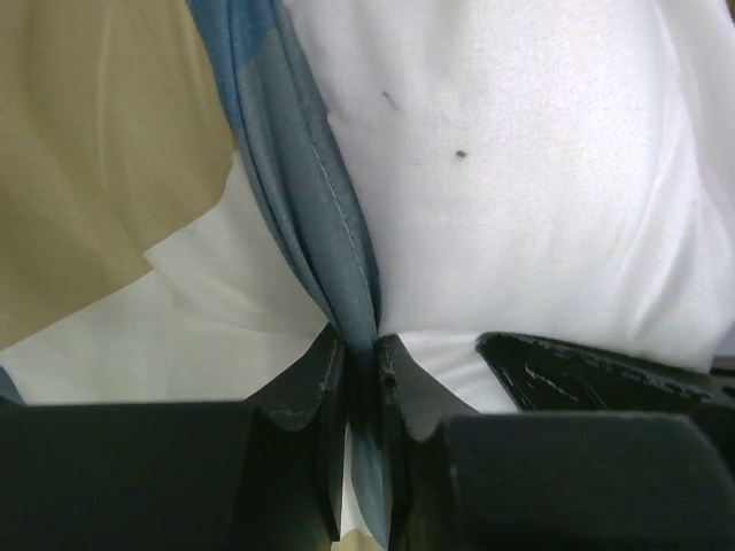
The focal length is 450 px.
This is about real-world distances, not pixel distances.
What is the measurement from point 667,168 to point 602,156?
0.031 metres

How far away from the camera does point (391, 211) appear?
0.153 metres

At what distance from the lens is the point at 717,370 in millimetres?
151

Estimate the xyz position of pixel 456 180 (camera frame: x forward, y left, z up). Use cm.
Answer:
(15.1, -3.0, 3.3)

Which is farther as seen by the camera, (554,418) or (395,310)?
(395,310)

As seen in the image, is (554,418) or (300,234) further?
(300,234)

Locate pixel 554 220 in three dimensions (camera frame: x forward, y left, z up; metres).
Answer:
(0.162, -0.067, 0.021)

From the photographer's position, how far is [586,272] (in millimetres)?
168

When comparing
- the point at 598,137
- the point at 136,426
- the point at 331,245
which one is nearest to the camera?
the point at 136,426

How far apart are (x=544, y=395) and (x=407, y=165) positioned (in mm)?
99

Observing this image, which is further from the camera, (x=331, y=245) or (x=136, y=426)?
(x=331, y=245)

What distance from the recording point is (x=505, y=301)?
0.168m

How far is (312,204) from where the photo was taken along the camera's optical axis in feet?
0.448

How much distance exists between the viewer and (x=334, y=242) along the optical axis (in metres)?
0.137

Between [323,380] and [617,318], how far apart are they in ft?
0.426

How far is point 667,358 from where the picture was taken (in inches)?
6.44

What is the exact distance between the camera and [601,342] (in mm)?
170

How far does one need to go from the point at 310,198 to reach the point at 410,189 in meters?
0.035

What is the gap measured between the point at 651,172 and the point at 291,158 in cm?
13.5

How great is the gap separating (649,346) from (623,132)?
0.081 meters

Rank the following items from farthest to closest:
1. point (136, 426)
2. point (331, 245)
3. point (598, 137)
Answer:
point (598, 137), point (331, 245), point (136, 426)

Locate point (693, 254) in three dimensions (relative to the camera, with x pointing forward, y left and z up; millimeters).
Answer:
(173, -127, 10)

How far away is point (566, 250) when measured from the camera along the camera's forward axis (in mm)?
166
